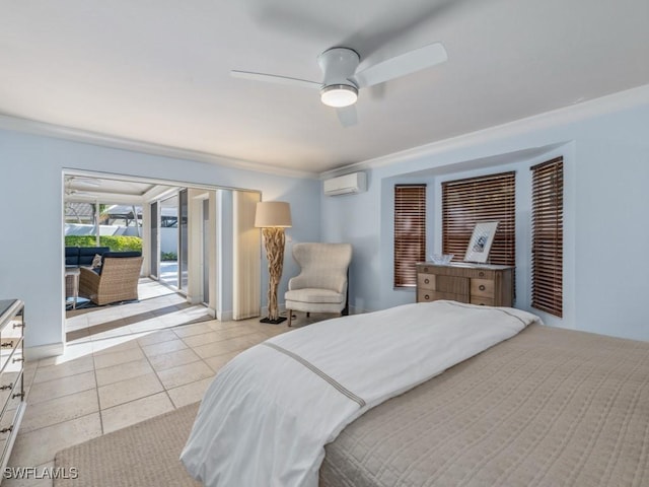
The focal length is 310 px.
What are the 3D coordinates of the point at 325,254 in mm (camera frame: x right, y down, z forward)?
(7, 153, 4441)

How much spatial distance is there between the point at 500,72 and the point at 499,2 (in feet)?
2.31

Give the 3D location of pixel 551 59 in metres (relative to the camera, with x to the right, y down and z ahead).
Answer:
(1.39, -1.13, 1.90)

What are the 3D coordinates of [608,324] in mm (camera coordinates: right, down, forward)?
(2286, 648, 2486)

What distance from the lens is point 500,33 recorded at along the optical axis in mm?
1663

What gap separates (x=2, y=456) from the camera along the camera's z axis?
4.66ft

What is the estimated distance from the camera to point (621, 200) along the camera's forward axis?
2.40m

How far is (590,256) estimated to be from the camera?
2562 millimetres

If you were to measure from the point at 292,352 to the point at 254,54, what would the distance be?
5.61 feet

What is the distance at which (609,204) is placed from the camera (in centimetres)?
245

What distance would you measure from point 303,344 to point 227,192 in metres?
3.70

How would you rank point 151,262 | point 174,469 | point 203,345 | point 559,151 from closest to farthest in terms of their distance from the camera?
1. point 174,469
2. point 559,151
3. point 203,345
4. point 151,262

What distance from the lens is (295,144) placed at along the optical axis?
11.8ft

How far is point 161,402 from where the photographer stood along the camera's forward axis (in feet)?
7.51

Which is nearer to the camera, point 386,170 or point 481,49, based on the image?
point 481,49

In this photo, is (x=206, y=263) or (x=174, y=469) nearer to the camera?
(x=174, y=469)

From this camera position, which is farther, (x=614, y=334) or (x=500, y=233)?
(x=500, y=233)

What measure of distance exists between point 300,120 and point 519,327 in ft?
7.77

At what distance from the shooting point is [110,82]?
7.20ft

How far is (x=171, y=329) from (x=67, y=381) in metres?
1.50

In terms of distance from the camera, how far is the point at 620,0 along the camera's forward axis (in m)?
1.42

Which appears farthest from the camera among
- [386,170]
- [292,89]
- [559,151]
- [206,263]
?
[206,263]

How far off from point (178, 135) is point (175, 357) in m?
2.30
